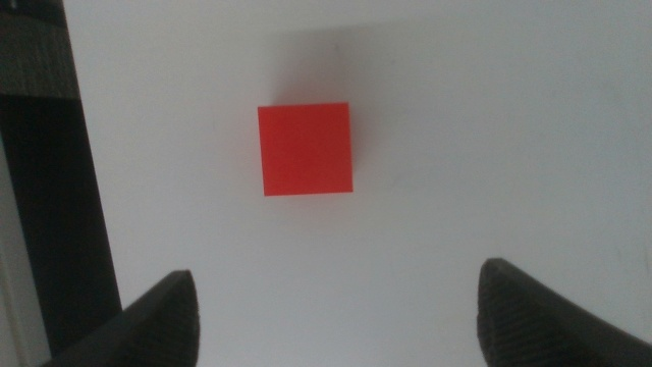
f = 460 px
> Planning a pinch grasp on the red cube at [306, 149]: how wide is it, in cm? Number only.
4.8
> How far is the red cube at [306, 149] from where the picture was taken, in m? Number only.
0.245
